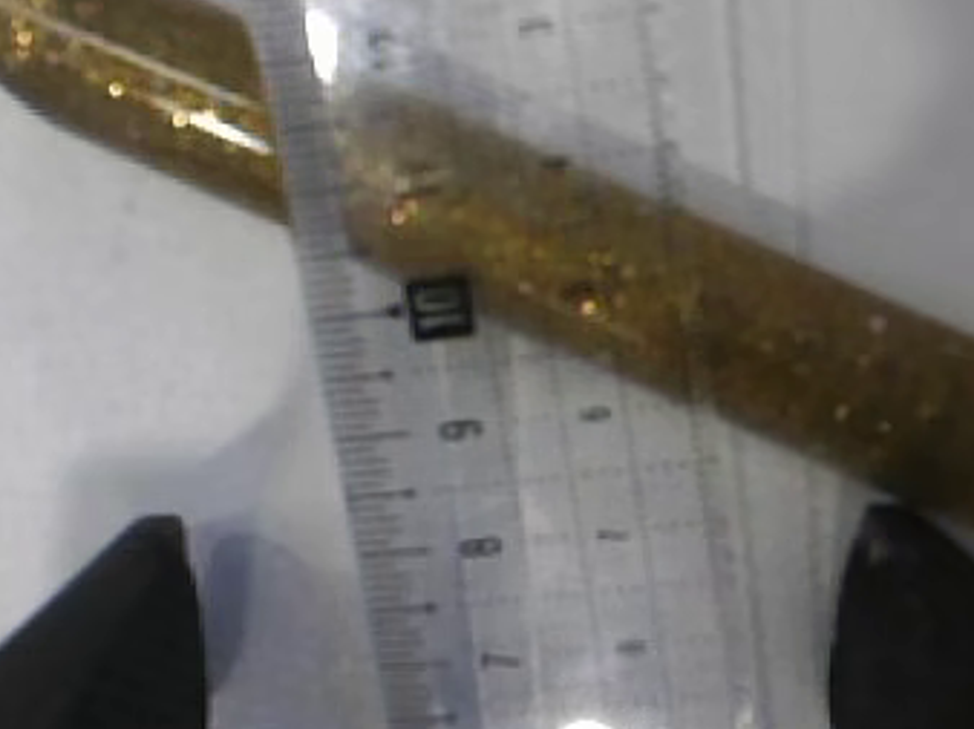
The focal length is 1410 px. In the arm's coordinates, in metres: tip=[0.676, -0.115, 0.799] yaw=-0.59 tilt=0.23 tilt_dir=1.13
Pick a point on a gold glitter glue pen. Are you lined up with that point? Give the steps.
Gold glitter glue pen: at (577, 289)
Where the gripper would land: (510, 550)
Gap right in the picture ≈ 0.005 m
Gap up in the picture ≈ 0.025 m
Picture right, in the arm's axes = (cos(yaw), sin(yaw)) = (cos(-0.59), sin(-0.59)) = (0.831, -0.556)
Picture up, in the arm's axes = (-sin(yaw), cos(yaw)) = (0.556, 0.831)
Move = gap right × picture right + gap up × picture up = 0.005 × (0.831, -0.556) + 0.025 × (0.556, 0.831) = (0.018, 0.018) m
Target = tip + move = (0.676, -0.115) + (0.018, 0.018) = (0.694, -0.097) m
Length of the move = √(0.018² + 0.018²) = 0.025 m
Lined up (within 0.02 m)? 0.025 ≥ 0.02, so no
